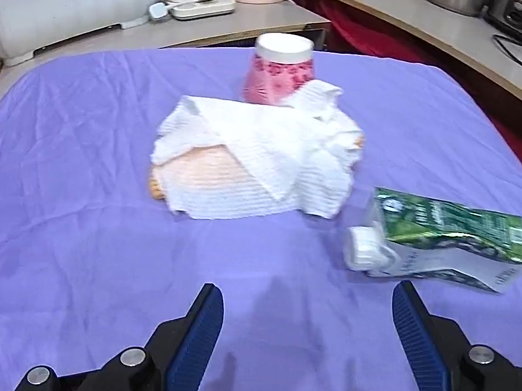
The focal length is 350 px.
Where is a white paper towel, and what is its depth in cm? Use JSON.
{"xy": [224, 159], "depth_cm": 25.8}
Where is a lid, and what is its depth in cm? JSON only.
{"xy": [362, 251], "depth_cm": 20.7}
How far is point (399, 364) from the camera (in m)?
0.192
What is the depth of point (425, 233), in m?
0.202
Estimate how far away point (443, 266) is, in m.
0.228
